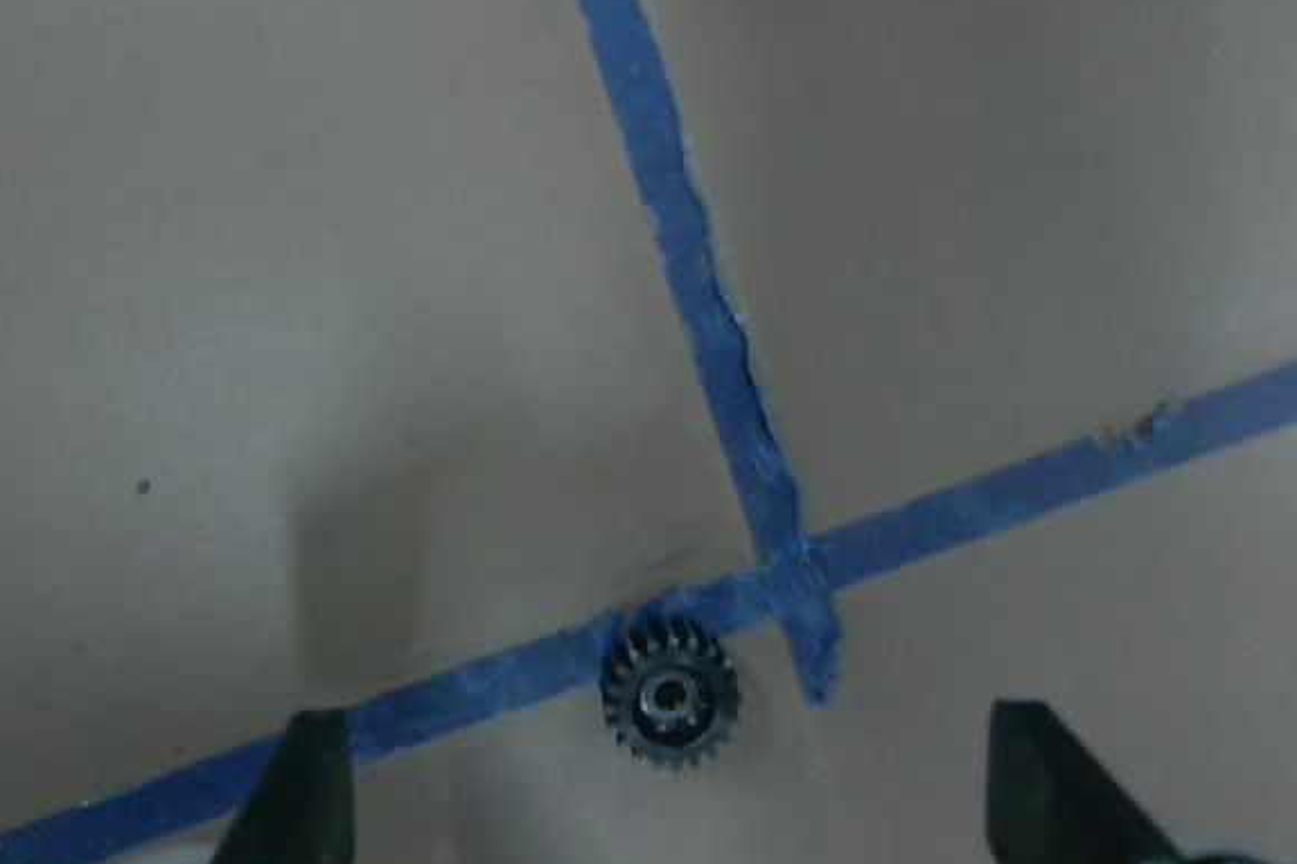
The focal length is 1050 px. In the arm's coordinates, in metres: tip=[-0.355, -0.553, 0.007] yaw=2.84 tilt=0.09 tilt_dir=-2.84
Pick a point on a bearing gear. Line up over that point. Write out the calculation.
Bearing gear: at (671, 691)
Where the gripper would land: (656, 711)
Gap right in the image ~ 0.003 m
Gap up in the image ~ 0.002 m
Image right, in the arm's axes = (cos(yaw), sin(yaw)) = (cos(2.84), sin(2.84)) = (-0.955, 0.297)
Image up, in the arm's axes = (-sin(yaw), cos(yaw)) = (-0.297, -0.955)
Move = gap right * image right + gap up * image up = 0.003 * (-0.955, 0.297) + 0.002 * (-0.297, -0.955) = (-0.003, -0.001) m
Target = tip + move = (-0.355, -0.553) + (-0.003, -0.001) = (-0.358, -0.554) m
Distance to move = sqrt((-0.003)**2 + (-0.001)**2) = 0.003 m
Lined up before the move (within 0.02 m)? 0.003 < 0.02, so yes
